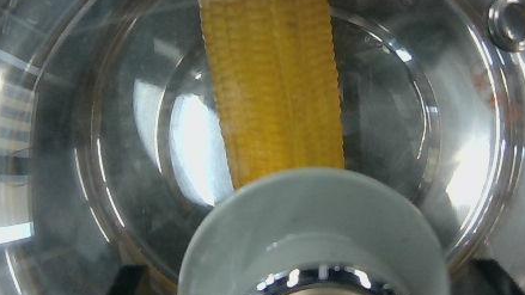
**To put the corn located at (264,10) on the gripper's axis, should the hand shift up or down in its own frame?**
up

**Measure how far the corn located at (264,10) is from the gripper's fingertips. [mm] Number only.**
92

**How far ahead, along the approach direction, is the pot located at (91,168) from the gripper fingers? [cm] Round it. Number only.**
8

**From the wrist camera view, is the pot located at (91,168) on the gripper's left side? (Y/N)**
Y.

